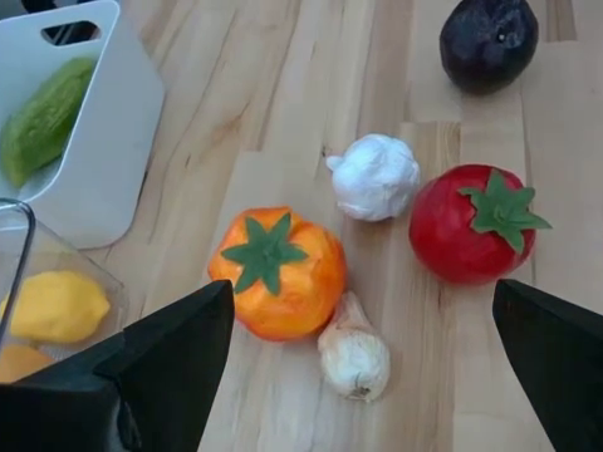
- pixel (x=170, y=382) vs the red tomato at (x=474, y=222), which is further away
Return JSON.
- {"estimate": "red tomato at (x=474, y=222)"}
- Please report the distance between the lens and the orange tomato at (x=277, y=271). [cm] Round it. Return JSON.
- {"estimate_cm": 22}
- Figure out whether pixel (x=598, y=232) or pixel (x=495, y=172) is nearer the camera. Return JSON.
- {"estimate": "pixel (x=495, y=172)"}
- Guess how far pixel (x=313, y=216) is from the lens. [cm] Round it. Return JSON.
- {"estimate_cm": 30}
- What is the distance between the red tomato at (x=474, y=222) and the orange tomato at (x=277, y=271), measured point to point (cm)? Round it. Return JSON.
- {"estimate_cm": 10}
